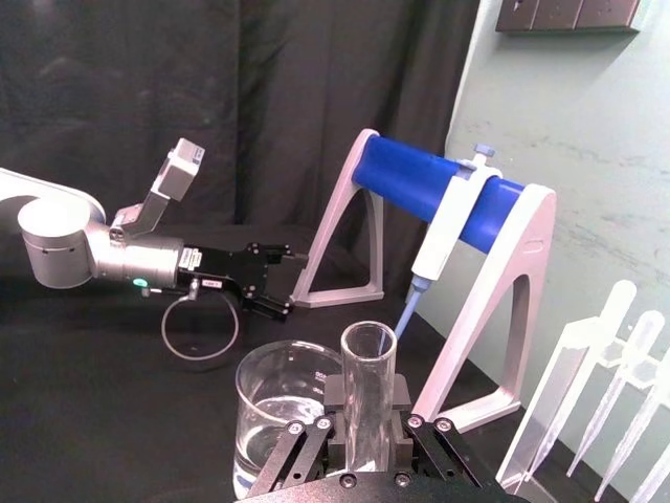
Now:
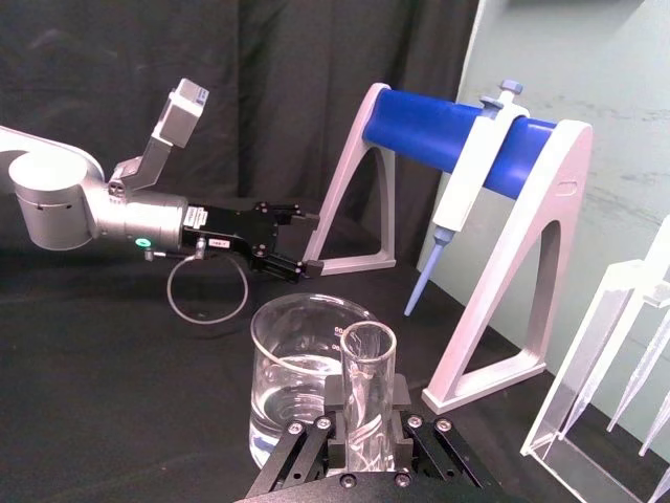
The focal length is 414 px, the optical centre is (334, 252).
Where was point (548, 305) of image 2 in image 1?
[520, 348]
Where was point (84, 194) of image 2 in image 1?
[86, 238]
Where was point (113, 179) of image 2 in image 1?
[114, 226]
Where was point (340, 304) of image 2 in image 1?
[321, 351]
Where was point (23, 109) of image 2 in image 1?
[31, 140]
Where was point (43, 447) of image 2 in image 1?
[39, 482]
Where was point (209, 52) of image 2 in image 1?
[210, 89]
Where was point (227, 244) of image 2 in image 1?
[219, 285]
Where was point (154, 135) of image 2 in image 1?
[153, 190]
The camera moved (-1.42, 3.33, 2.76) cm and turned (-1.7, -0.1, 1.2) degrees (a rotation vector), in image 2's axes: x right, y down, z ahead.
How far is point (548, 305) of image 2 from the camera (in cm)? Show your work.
In image 1: (520, 348)
Lens distortion: small
With the camera's turn undone = (520, 348) rotated by (1.7, 0.1, -1.2) degrees = (522, 331)
Parallax in x = 522 - 548 = -26 px
Pixels from centre = 522 - 334 = 188 px
Depth = (focal length × move right - pixels from centre × move ahead) / parallax = (414 × (-1.42) - 188 × 2.76) / (-26) = (-587.88 - 518.88) / (-26) = -1106.76 / (-26) = 42.6 cm
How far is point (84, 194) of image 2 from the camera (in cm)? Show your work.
In image 1: (86, 238)
Lens distortion: small
With the camera's turn undone = (86, 238) rotated by (1.7, 0.1, -1.2) degrees = (86, 231)
Parallax in y = 231 - 194 = 37 px
Pixels from centre = 231 - 252 = -21 px
Depth = (focal length × move down - pixels from centre × move ahead) / parallax = (414 × 3.33 - (-21) × 2.76) / 37 = (1378.62 - (-57.96)) / 37 = 1436.58 / 37 = 38.8 cm
